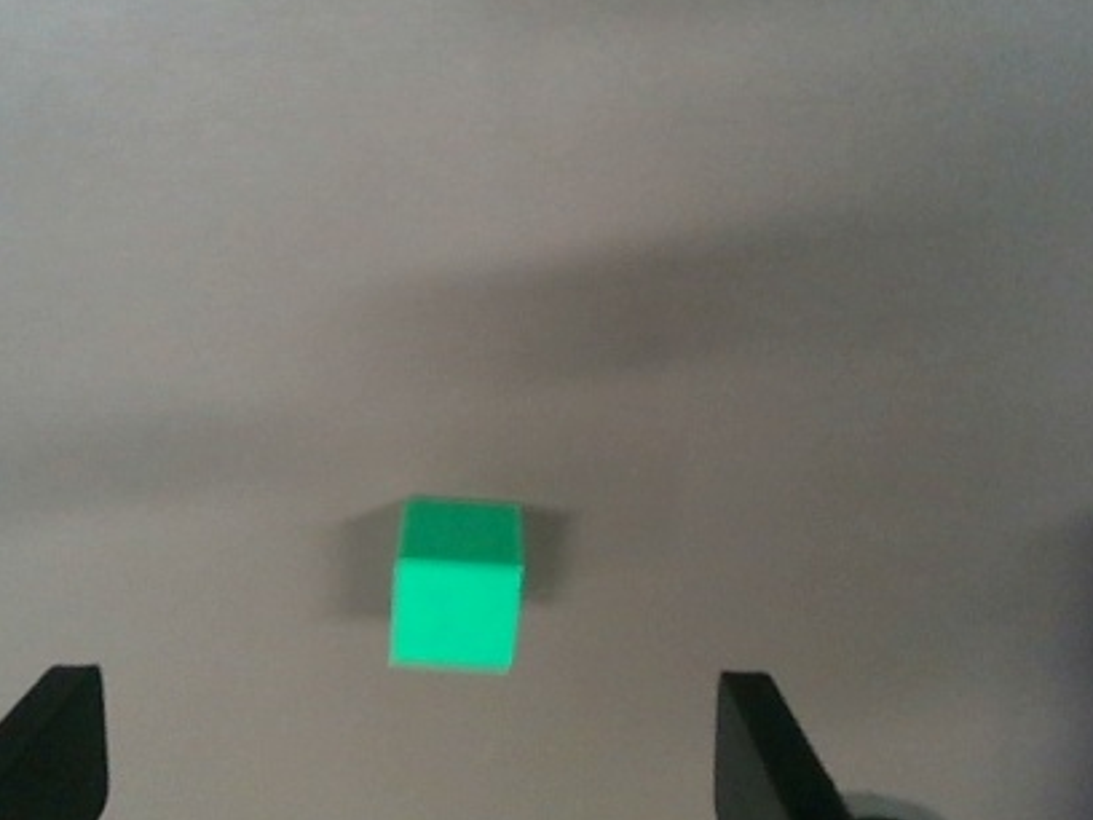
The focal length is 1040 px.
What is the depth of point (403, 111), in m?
0.256
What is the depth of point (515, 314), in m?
0.275
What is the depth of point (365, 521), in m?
0.296
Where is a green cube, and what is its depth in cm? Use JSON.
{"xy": [459, 548], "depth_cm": 27.7}
